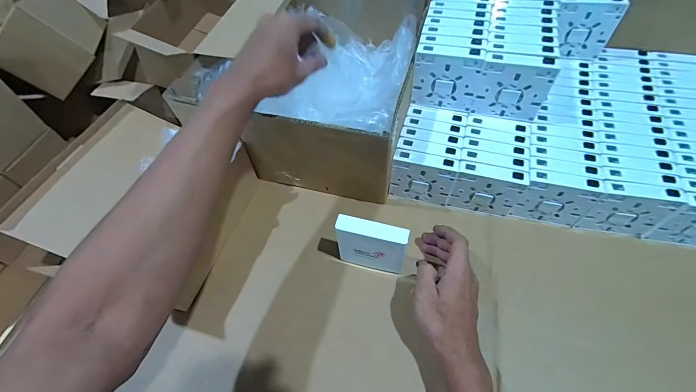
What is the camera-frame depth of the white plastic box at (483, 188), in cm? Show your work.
Edge pixels: (453, 185), (526, 198)
Physical size across the view ≈ 10.1 cm
Size in pixels = sqrt((526 - 453)^2 + (198 - 185)^2) = 74 px
Focal length ≈ 330 px
Depth = focal length * physical size / size in pixels = 330 * 10.1 / 74 = 45.0 cm
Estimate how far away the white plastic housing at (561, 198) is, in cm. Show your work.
Edge pixels: (509, 213), (603, 194)
Physical size across the view ≈ 12.9 cm
Size in pixels = sqrt((603 - 509)^2 + (213 - 194)^2) = 96 px
Depth = focal length * physical size / size in pixels = 330 * 12.9 / 96 = 44.3 cm
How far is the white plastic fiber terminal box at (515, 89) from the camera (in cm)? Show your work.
Edge pixels: (480, 69), (559, 69)
Physical size across the view ≈ 10.5 cm
Size in pixels = 559 - 480 = 79 px
Depth = focal length * physical size / size in pixels = 330 * 10.5 / 79 = 43.9 cm
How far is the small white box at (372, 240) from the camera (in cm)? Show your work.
Edge pixels: (335, 231), (407, 248)
Physical size across the view ≈ 9.2 cm
Size in pixels = sqrt((407 - 335)^2 + (248 - 231)^2) = 74 px
Depth = focal length * physical size / size in pixels = 330 * 9.2 / 74 = 41.0 cm
